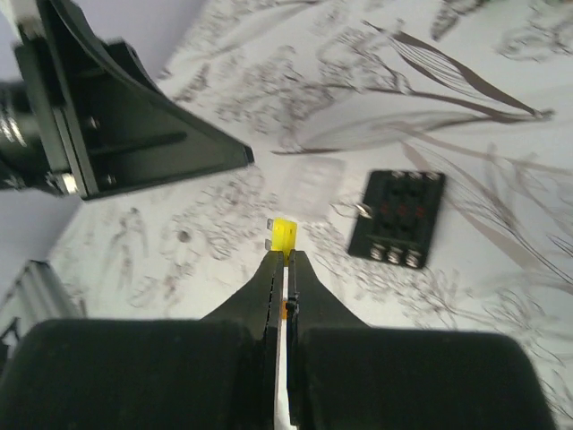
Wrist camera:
What's the depth to pixel 172,227? [cm] Leave out the unit.
Answer: 48.0
Which lies at the greater depth: pixel 154,191 or pixel 99,158?
Answer: pixel 154,191
What distance is pixel 6,257 from the camera at? [cm] Leave out the unit.
Answer: 65.4
How far back from the lens is pixel 36,292? [cm] Leave out the unit.
Answer: 61.6
Tell me how far it is between pixel 6,257 and pixel 172,227. [cm] Leave out the unit.
Answer: 41.5
